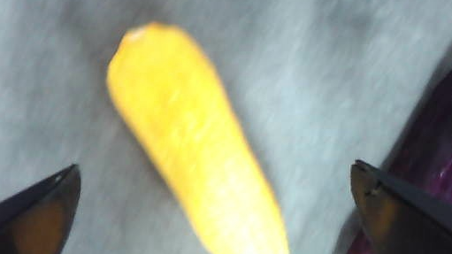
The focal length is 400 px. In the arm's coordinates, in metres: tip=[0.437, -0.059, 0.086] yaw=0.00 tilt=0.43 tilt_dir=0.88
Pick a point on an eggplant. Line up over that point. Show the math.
Eggplant: at (445, 151)
Spot straight below the gripper: (193, 157)
Gap right in the picture ≈ 0.136 m
Gap up in the picture ≈ -0.005 m
Picture right, in the arm's axes = (cos(yaw), sin(yaw)) = (cos(0.00), sin(0.00)) = (1.000, 0.000)
Picture up, in the arm's axes = (-sin(yaw), cos(yaw)) = (0.000, 1.000)
Move = gap right · picture right + gap up · picture up = 0.136 · (1.000, 0.000) + (-0.005) · (0.000, 1.000) = (0.136, -0.005) m
Goal = tip + move = (0.437, -0.059) + (0.136, -0.005) = (0.573, -0.064) m
Length of the move = √(0.136² + (-0.005)²) = 0.136 m
Lined up to begin with (within 0.02 m)? 0.136 ≥ 0.02, so no
